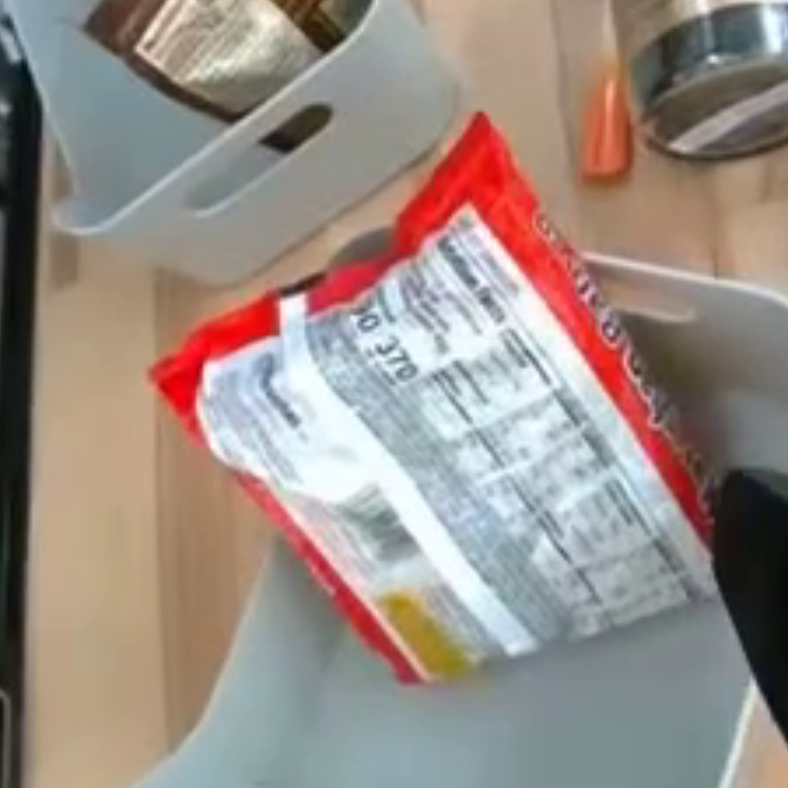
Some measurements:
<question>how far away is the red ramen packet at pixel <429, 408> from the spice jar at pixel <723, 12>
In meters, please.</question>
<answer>Looks like 0.136 m.</answer>
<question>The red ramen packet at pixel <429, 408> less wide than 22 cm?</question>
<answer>Yes</answer>
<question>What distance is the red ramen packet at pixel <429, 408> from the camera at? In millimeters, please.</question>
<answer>Around 281 mm.</answer>
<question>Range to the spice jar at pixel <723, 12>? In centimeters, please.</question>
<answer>30.5 cm or so.</answer>
